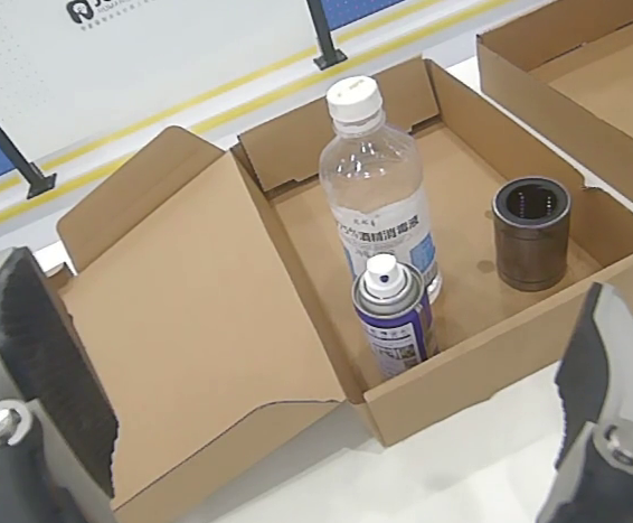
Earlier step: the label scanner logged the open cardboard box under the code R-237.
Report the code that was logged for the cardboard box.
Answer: The cardboard box was logged under the code R-237.
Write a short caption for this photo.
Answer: Open cardboard box holding three items
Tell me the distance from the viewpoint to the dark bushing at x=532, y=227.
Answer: 34.9 cm
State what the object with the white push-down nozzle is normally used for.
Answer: It is normally used to spray its contents out as a mist or jet.
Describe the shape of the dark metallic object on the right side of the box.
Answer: Hollow cylinder
